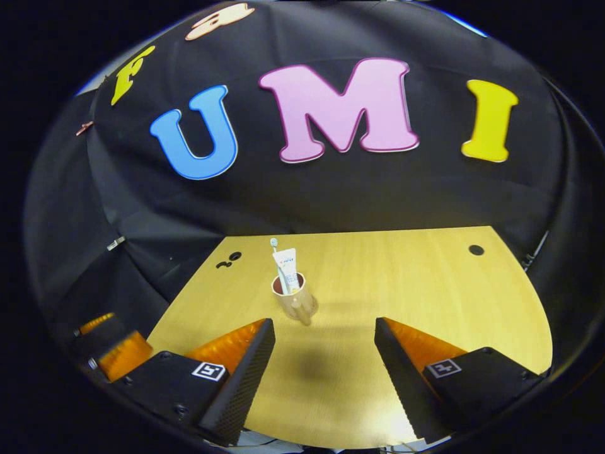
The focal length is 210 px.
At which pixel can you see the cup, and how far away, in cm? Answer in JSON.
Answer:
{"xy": [295, 301], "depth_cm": 39.4}

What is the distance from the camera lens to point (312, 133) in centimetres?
46.4

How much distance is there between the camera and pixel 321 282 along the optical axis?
1.781 feet

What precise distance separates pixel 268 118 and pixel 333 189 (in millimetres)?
295

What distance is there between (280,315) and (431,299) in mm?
382

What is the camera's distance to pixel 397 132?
16.47 inches

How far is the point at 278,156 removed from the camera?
526 mm

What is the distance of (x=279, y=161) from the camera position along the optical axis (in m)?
0.538

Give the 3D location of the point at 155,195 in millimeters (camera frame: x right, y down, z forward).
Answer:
(-638, -155, 694)

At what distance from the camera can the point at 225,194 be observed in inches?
25.85

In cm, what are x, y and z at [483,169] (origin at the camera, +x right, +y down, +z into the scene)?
(53.6, -20.7, 40.4)

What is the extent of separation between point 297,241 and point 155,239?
0.644 m

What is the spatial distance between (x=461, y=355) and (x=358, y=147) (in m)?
0.521

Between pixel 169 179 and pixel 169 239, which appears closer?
pixel 169 179

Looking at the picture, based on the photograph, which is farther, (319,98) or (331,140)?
(331,140)

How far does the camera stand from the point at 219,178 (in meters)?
0.606

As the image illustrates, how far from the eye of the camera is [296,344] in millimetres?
384
